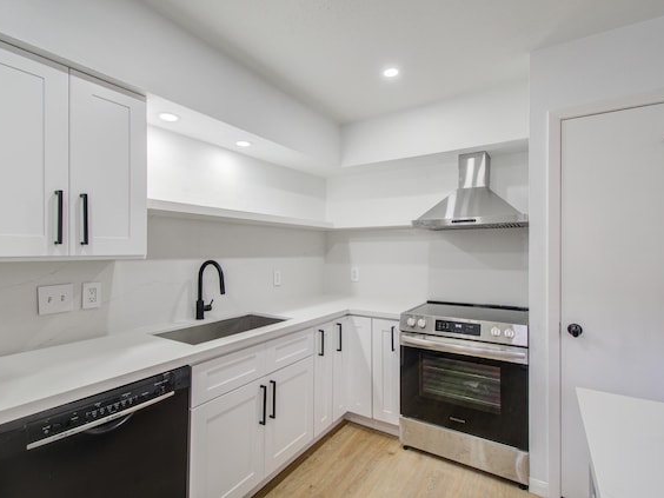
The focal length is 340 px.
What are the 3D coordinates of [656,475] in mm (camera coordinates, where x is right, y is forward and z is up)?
(745, 749, -519)

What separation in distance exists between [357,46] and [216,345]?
173cm

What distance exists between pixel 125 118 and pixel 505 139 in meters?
2.22

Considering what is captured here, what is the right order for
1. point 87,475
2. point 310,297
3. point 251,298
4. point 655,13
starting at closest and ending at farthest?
point 87,475 < point 655,13 < point 251,298 < point 310,297

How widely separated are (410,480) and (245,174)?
2319 millimetres

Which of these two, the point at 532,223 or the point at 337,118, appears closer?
the point at 532,223

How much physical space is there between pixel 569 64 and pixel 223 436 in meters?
2.60

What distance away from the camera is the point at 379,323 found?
7.91 feet

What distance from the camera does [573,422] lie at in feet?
5.75

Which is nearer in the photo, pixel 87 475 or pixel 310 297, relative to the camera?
pixel 87 475

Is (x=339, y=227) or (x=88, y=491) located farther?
(x=339, y=227)

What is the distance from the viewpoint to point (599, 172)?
171cm

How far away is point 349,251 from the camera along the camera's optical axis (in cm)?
329

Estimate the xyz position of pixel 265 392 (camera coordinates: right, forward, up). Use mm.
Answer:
(-353, 1808, -768)

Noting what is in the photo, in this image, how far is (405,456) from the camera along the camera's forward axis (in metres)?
2.20

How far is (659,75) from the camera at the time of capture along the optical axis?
158 centimetres

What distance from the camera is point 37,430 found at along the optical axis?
103 centimetres

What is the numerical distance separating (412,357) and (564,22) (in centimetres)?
202

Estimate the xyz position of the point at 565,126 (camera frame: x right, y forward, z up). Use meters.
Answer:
(1.27, 1.78, 0.66)

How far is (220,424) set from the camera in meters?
1.59

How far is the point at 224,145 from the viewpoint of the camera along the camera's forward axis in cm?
235

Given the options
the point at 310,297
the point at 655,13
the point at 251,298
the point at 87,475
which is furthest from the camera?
the point at 310,297

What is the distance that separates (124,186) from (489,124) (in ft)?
7.37
